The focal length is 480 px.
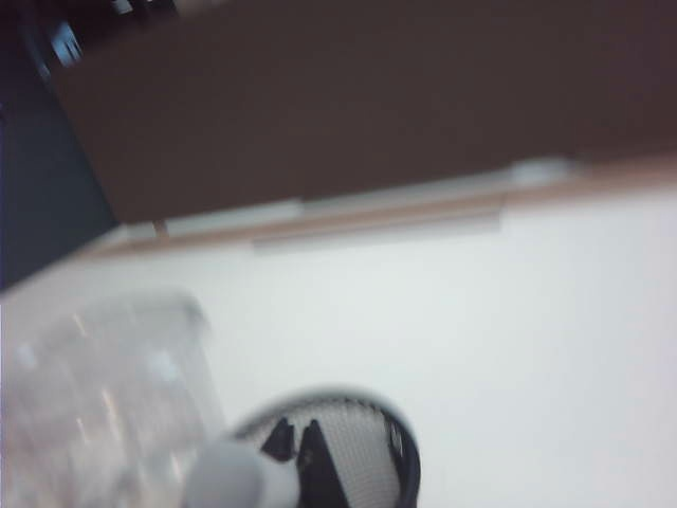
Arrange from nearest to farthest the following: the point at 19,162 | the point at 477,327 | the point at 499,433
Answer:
the point at 499,433, the point at 477,327, the point at 19,162

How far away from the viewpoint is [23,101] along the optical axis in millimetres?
2850

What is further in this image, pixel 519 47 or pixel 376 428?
pixel 519 47

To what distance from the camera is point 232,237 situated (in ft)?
2.714

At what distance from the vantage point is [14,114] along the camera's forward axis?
9.162 feet

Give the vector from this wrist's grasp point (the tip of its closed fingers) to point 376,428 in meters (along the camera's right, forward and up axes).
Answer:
(0.023, 0.122, -0.042)

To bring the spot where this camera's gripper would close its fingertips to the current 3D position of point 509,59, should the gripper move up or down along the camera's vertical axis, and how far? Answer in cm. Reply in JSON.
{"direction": "up", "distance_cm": 28.1}

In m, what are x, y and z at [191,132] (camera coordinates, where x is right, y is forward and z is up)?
(-0.266, 0.841, 0.209)

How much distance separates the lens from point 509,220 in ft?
1.876

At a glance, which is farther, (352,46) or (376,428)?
(352,46)

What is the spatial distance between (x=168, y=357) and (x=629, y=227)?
463 millimetres

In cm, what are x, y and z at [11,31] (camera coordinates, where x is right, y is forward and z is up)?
(-154.8, 222.0, 102.7)

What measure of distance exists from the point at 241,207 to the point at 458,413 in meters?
0.655

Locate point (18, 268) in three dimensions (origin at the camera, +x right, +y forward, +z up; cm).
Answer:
(-188.8, 279.7, -9.1)

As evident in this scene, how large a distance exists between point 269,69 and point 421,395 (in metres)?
0.572

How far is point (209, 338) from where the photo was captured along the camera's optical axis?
508mm

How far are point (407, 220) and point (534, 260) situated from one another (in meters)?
0.229

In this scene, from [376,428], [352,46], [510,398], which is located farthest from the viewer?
[352,46]

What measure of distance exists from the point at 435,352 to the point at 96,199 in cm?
335.3

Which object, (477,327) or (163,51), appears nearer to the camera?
(477,327)

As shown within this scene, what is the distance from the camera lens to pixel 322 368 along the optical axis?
1.322 ft

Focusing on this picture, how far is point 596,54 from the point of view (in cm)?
57.5

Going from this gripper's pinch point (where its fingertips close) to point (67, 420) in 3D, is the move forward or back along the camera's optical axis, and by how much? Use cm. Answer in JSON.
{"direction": "forward", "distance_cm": 7.3}

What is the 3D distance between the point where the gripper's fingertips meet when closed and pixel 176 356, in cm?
10.4

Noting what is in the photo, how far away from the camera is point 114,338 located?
0.201 m

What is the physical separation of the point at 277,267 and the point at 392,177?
9.48 inches

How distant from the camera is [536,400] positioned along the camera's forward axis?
308 mm
